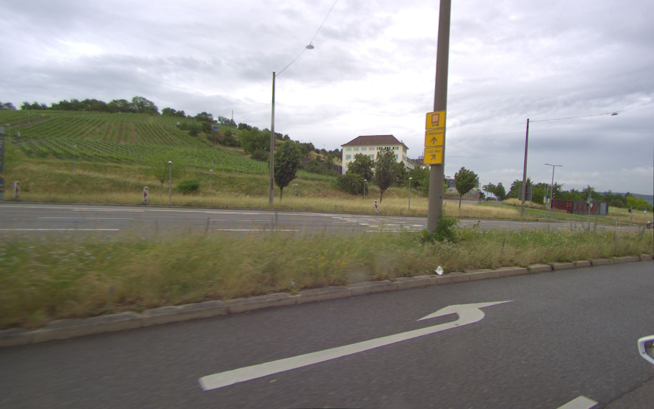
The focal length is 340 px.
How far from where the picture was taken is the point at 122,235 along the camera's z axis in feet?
20.2

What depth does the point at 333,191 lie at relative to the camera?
2533 inches

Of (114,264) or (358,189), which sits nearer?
(114,264)

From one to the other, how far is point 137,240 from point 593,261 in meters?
11.7

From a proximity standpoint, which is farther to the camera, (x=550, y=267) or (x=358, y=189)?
(x=358, y=189)

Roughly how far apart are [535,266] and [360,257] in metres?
4.64

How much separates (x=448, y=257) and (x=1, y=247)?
806cm

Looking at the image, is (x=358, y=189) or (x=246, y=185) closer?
(x=246, y=185)

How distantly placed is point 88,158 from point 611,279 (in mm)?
72702

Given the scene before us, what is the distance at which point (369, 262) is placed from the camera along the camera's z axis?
672cm

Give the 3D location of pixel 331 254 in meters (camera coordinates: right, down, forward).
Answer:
(0.04, 0.92, 6.78)

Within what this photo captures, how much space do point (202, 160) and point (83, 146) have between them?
2489 cm

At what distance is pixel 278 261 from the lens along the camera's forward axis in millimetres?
6147

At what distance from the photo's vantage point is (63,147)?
2628 inches

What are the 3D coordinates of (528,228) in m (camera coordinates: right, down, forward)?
(7.39, 0.77, 12.48)

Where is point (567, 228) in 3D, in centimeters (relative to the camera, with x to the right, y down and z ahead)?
(872, 75, 1228)

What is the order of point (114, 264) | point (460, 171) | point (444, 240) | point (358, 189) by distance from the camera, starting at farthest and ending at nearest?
point (358, 189) → point (460, 171) → point (444, 240) → point (114, 264)

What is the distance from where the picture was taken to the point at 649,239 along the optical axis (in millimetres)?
12593

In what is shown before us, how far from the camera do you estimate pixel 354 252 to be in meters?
7.10

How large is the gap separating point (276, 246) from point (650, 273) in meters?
8.68

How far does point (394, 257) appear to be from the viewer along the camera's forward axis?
22.3 feet

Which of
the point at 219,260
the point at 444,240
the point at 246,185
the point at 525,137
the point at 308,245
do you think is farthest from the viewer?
the point at 246,185

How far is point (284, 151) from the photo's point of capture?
3709 cm
